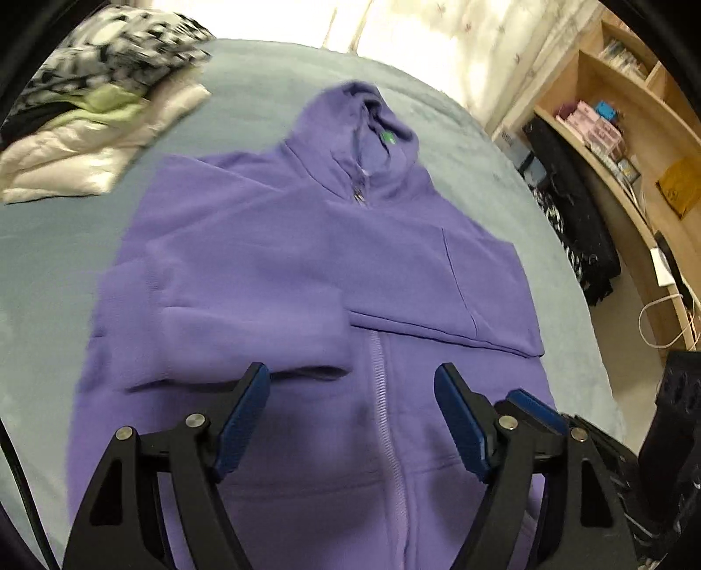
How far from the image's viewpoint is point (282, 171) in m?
0.273

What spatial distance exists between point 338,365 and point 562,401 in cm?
33.9

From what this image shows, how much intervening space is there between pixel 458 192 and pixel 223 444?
1.567 feet

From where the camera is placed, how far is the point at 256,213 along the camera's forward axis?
0.212 meters

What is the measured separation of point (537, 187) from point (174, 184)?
4.031ft

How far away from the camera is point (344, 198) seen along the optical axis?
0.297 metres

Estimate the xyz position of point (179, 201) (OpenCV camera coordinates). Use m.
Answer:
(-0.154, -0.087, 0.200)

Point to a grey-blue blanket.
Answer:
(53,263)

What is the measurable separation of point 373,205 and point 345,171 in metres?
0.057

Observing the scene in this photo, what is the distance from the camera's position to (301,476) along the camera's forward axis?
0.464ft

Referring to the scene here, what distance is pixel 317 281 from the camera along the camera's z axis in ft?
0.682

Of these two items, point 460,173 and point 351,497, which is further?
point 460,173

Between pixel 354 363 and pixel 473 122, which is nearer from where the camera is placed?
pixel 354 363

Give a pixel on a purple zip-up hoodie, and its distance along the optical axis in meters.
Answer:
(307, 272), 0.207 meters

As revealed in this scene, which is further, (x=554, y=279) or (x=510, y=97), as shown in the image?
(x=510, y=97)

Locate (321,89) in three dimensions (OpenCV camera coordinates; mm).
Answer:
(-60, -445, 451)

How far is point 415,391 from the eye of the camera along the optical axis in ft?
0.681

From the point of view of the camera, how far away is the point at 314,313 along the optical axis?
0.616 feet

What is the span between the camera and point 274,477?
135mm

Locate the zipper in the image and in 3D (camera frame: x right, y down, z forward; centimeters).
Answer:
[386,417], at (2.7, 8.9, 18.7)
